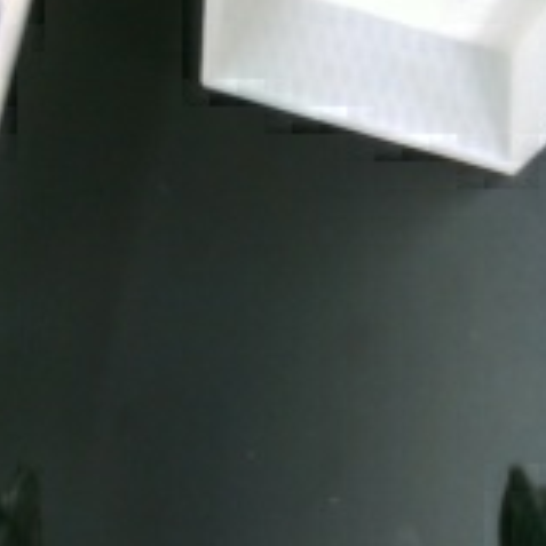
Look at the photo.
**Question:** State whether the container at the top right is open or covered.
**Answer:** open

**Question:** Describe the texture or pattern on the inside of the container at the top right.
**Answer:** faint, dimpled pattern

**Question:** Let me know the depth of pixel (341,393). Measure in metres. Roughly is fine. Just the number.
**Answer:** 0.18

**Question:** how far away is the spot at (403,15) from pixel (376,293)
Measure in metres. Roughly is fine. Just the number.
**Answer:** 0.06

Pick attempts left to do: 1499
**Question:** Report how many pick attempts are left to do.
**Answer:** There are 1499 pick attempts left to do.

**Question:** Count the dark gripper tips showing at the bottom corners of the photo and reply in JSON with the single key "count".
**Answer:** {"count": 2}

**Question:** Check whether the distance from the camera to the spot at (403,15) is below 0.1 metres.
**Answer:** No.

